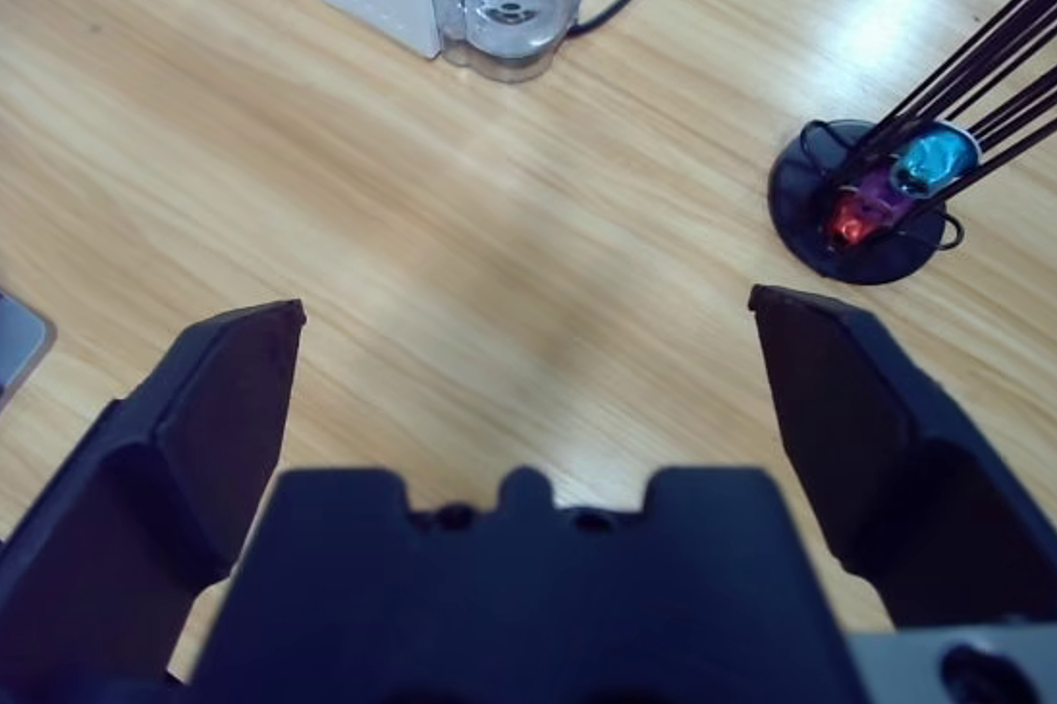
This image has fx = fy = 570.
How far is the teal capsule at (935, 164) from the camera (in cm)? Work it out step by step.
Actual size ≈ 2.7 cm
Endpoints: (917, 137), (948, 183)
Apparent size = √((948 - 917)² + (183 - 137)²) = 55 px
Distance = focal length × actual size / apparent size = 570 × 2.7 / 55 = 28.0 cm
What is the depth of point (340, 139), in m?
0.368
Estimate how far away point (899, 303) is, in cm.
35.4
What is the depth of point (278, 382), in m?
0.108
